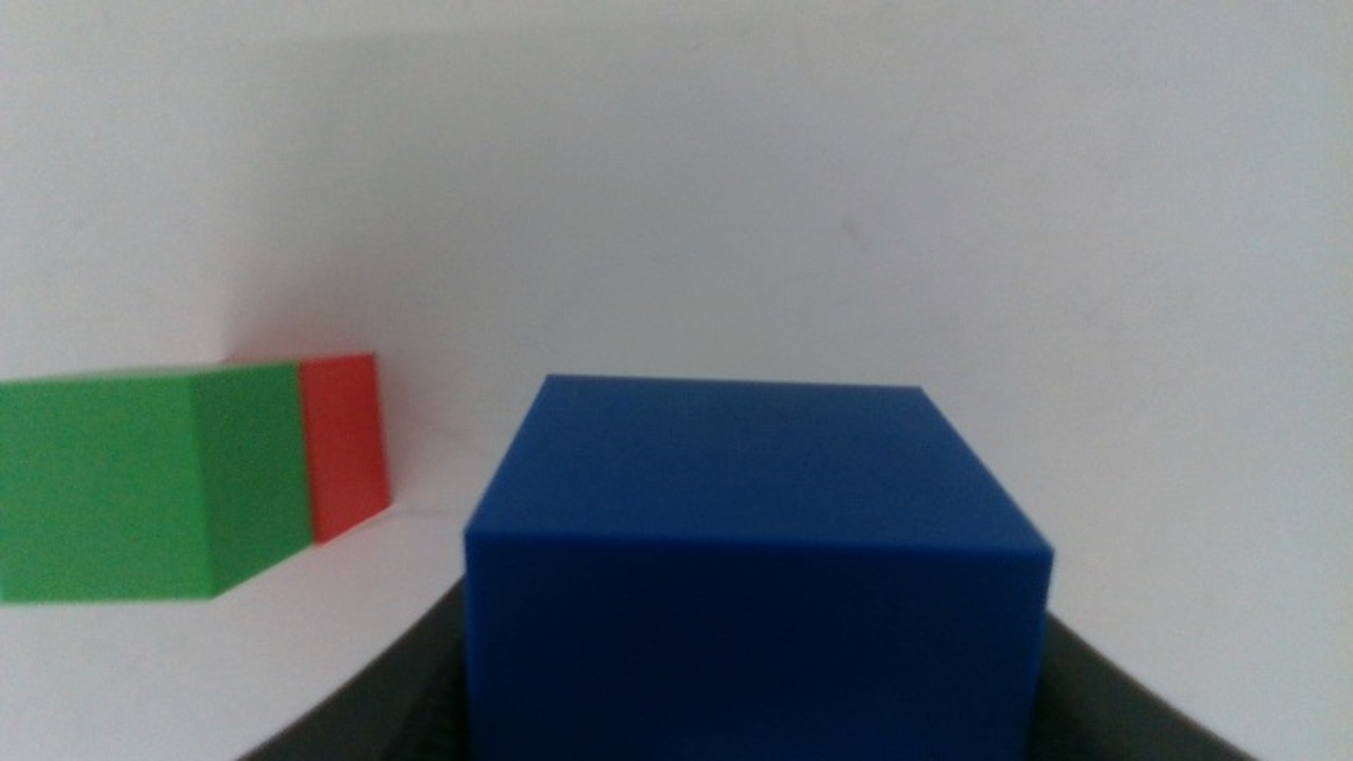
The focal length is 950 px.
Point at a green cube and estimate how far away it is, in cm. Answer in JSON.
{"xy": [153, 457], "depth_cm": 19.1}
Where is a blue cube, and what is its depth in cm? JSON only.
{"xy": [757, 559], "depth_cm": 8.5}
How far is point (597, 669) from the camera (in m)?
0.09
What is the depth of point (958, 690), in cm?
8.8
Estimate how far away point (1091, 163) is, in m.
0.28
